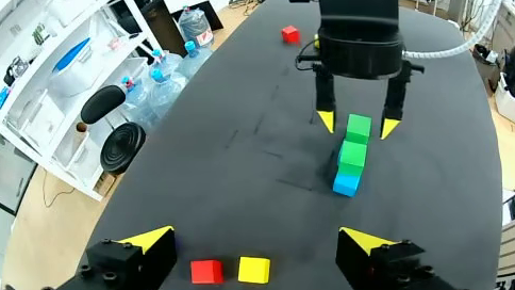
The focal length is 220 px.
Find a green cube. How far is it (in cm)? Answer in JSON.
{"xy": [352, 160], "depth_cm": 24.2}
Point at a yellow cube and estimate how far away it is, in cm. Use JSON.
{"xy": [252, 271], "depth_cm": 23.2}
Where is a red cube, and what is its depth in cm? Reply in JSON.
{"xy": [208, 271], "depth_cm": 24.2}
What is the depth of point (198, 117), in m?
0.42
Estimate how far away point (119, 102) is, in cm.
100.8
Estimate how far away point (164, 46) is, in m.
1.65
